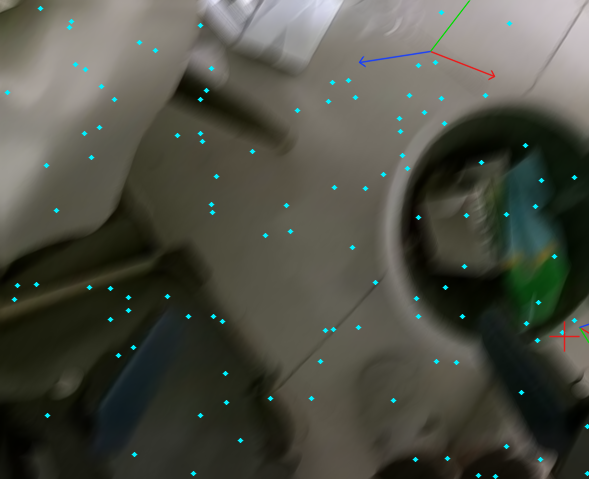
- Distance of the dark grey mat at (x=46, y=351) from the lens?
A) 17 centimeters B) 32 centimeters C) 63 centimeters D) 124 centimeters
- B)
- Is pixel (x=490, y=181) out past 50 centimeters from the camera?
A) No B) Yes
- A)
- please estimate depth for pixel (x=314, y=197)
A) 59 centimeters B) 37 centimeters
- A)
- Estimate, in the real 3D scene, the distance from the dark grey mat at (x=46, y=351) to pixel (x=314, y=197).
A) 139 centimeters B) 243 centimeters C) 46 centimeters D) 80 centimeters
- C)
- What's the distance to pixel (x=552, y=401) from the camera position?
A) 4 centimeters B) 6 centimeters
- B)
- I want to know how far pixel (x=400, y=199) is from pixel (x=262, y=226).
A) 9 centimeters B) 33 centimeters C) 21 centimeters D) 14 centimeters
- B)
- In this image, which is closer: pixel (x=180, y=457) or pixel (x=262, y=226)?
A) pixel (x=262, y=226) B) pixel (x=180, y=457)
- B)
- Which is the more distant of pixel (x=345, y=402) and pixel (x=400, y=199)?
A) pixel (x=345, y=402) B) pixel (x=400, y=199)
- A)
